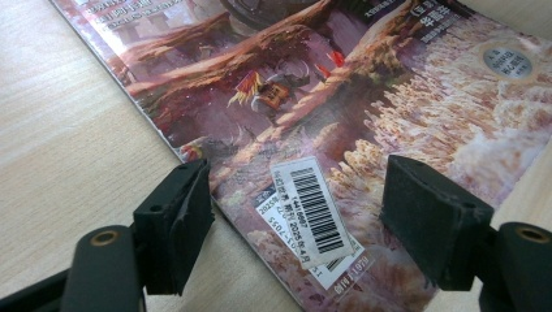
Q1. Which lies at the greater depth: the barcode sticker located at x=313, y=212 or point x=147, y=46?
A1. point x=147, y=46

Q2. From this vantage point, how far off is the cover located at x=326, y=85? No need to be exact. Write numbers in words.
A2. six inches

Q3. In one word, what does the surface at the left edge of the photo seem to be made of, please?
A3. Wood

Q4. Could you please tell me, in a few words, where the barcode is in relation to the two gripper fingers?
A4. Between the two fingers

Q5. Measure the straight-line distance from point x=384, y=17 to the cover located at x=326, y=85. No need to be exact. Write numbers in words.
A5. three inches

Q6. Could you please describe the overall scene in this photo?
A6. A glossy magazine with a colourful picture on its cover lies on a pale surface. White barcode labels can be seen near one corner of the cover. Two dark gripper fingers reach in from the lower left and lower right.

